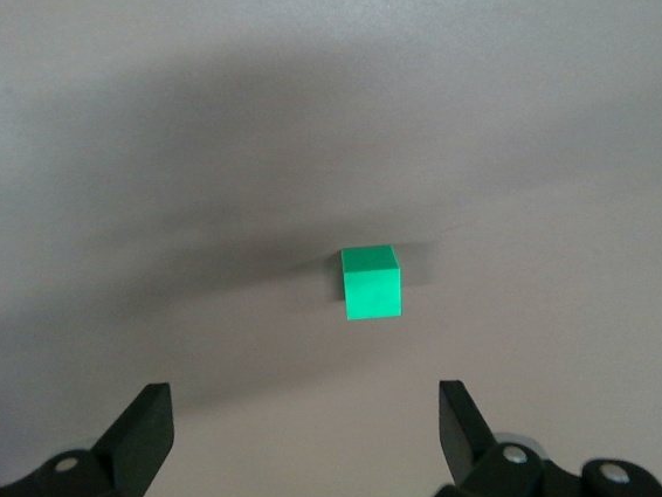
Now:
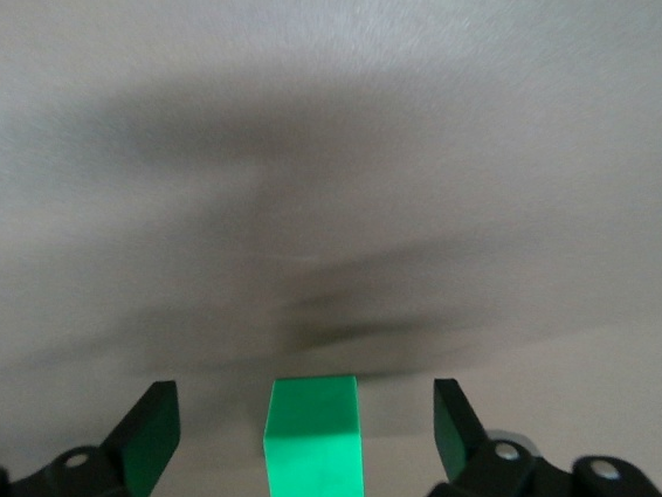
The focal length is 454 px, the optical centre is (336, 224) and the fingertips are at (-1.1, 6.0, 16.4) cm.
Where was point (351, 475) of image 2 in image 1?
[393, 294]
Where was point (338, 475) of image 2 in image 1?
[386, 295]
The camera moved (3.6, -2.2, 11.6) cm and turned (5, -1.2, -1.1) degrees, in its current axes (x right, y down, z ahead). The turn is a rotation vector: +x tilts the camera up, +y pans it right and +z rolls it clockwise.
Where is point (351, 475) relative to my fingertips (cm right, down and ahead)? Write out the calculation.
In image 1: (393, 294)
Lens distortion: small
Corrected for the turn = (393, 294) rotated by (-5, 1.2, 1.1) degrees = (402, 337)
Disparity in y = 337 − 475 = -138 px
Pixels from centre = 337 − 224 = 113 px
Depth = (focal length × move down − pixels from centre × move ahead) ÷ disparity = (454 × (-2.2) − 113 × 11.6) ÷ (-138) = (-998.8 − 1310.8) ÷ (-138) = -2309.6 ÷ (-138) = 16.7 cm
Right of the camera = (x − centre x) × depth ÷ focal length = (351 − 336) × 16.7 ÷ 454 = 0.6 cm
Down from the camera = (y − centre y) × depth ÷ focal length = (475 − 224) × 16.7 ÷ 454 = 9.2 cm
Offset = (right, down, depth) − fingertips = (0.6, 9.2, 16.7) − (-1.1, 6.0, 16.4) = (1.7, 3.2, 0.3) cm
If I closed now, would that point be between the fingertips? no
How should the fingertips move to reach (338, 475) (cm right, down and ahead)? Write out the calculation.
In image 1: (386, 295)
Lens distortion: small
Corrected for the turn = (386, 295) rotated by (-5, 1.2, 1.1) degrees = (395, 338)
Disparity in y = 338 − 475 = -137 px
Pixels from centre = 338 − 224 = 114 px
Depth = (focal length × move down − pixels from centre × move ahead) ÷ disparity = (454 × (-2.2) − 114 × 11.6) ÷ (-137) = (-998.8 − 1322.4) ÷ (-137) = -2321.2 ÷ (-137) = 16.9 cm
Right of the camera = (x − centre x) × depth ÷ focal length = (338 − 336) × 16.9 ÷ 454 = 0.1 cm
Down from the camera = (y − centre y) × depth ÷ focal length = (475 − 224) × 16.9 ÷ 454 = 9.3 cm
Offset = (right, down, depth) − fingertips = (0.1, 9.3, 16.9) − (-1.1, 6.0, 16.4) = (1.2, 3.3, 0.5) cm
If I closed now, would that point be between the fingertips? no
